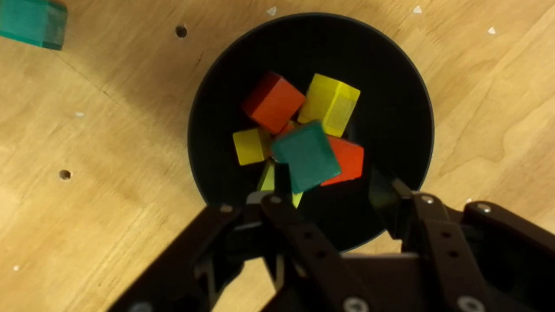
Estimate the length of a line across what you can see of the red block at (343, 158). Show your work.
Physical span ≈ 3.4 cm
Endpoints: (341, 182), (346, 140)
Apparent span = √((346 - 341)² + (182 - 140)²) = 42 px
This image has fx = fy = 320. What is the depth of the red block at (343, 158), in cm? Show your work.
Distance from the camera = focal length × physical span / apparent span = 320 × 3.4 / 42 = 25.9 cm
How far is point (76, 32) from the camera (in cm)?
25.4
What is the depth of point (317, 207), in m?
0.275
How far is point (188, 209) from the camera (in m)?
0.291
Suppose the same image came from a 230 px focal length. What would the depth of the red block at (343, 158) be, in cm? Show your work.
Distance from the camera = focal length × physical span / apparent span = 230 × 3.4 / 42 = 18.6 cm
